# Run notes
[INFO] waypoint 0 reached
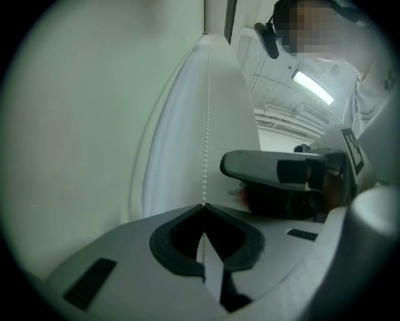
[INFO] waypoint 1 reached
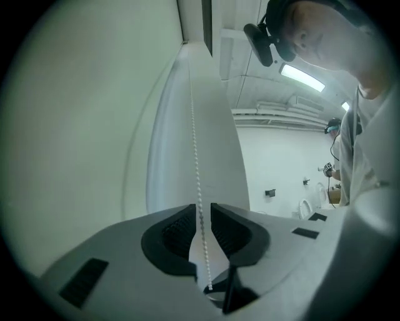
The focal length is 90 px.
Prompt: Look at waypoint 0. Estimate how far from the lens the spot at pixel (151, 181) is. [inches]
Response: 6.4 inches

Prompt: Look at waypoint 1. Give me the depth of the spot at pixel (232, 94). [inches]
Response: 58.6 inches

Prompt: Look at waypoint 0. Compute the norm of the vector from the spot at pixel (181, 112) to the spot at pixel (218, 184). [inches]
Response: 6.8 inches

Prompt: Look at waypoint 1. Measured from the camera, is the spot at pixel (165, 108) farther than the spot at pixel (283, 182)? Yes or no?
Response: No

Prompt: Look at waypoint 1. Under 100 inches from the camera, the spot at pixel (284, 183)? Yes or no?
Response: Yes

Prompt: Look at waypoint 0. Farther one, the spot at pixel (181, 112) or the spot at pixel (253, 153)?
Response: The spot at pixel (181, 112)

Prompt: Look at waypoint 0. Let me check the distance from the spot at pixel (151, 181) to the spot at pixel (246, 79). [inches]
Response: 75.1 inches

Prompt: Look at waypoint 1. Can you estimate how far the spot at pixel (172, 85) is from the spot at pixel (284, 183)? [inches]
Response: 90.6 inches

